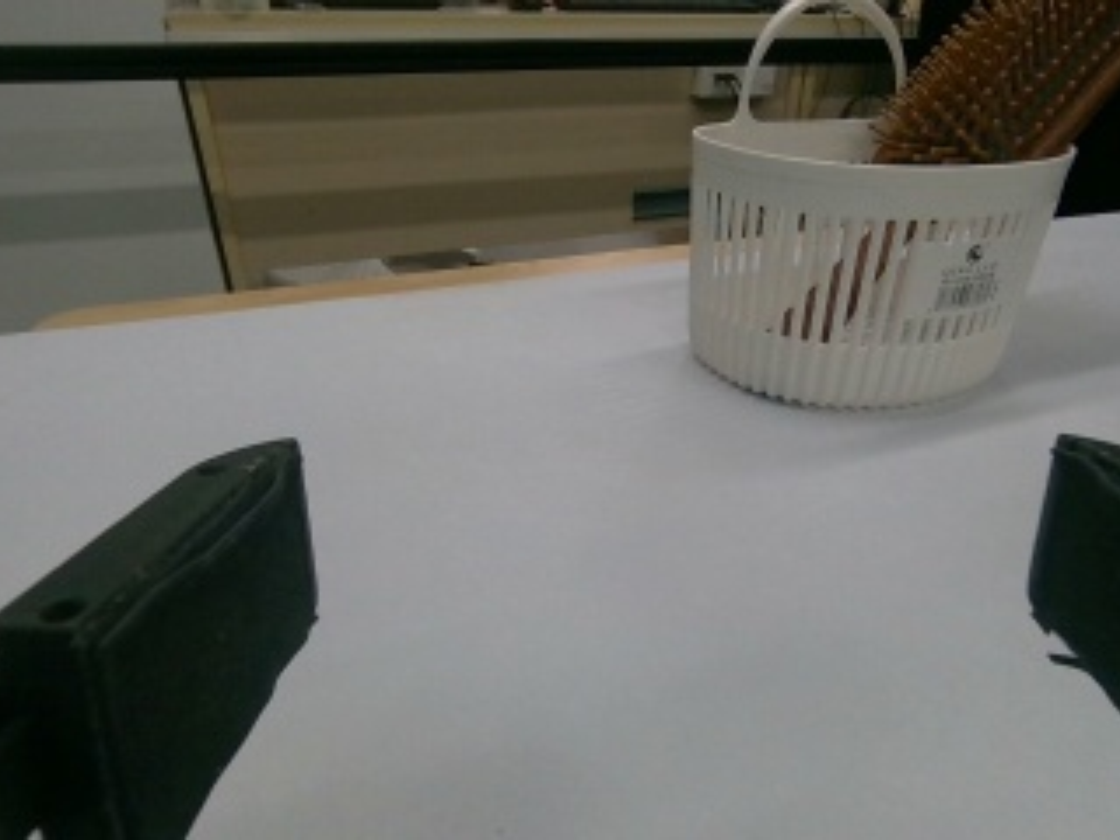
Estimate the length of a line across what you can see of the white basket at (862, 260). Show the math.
Real span ≈ 14.0 cm
Edges: (690, 232), (1024, 293)
Apparent span = √((1024 − 690)² + (293 − 232)²) = 340 px
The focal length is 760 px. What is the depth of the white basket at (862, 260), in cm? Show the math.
Depth = focal length × real span ÷ apparent span = 760 × 14.0 ÷ 340 = 31.3 cm
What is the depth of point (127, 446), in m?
0.293
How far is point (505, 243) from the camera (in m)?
1.552
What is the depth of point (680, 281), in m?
0.469
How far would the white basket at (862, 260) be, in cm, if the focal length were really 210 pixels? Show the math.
Depth = focal length × real span ÷ apparent span = 210 × 14.0 ÷ 340 = 8.6 cm
